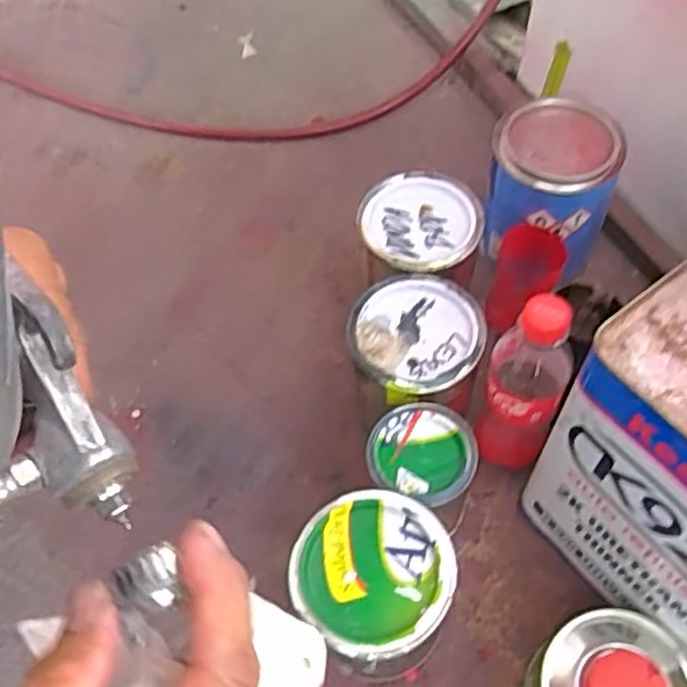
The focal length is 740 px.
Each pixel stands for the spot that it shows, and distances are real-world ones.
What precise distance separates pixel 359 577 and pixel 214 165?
508mm

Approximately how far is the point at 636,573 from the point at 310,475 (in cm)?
26.5

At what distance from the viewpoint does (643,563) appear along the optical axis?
1.466ft

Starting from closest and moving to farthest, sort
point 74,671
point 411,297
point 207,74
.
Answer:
point 74,671 < point 411,297 < point 207,74

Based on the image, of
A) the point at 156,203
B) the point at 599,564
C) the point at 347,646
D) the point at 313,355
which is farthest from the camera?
the point at 156,203

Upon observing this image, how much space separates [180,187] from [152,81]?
19.3 cm

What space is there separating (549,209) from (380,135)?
28.4 cm

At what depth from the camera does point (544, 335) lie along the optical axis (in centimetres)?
45.5

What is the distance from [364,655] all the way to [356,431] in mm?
221

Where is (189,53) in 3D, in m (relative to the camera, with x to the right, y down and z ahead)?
(-0.188, -0.357, 0.925)

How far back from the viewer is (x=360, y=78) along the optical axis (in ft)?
2.871

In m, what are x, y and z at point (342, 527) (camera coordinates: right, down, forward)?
(0.000, 0.120, 0.475)

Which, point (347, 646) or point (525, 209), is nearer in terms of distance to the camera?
point (347, 646)

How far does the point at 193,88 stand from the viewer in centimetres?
87.7

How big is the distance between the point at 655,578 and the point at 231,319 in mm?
419

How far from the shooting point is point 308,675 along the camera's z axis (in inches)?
9.76

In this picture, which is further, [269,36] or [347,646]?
[269,36]

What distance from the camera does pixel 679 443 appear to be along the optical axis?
35.7cm

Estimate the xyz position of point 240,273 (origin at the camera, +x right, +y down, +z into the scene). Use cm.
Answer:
(-9.9, -6.8, 72.2)

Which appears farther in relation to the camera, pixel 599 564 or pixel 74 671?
pixel 599 564

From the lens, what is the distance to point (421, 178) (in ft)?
2.065

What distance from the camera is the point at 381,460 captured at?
0.515 metres

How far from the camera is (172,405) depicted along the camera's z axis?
2.114ft
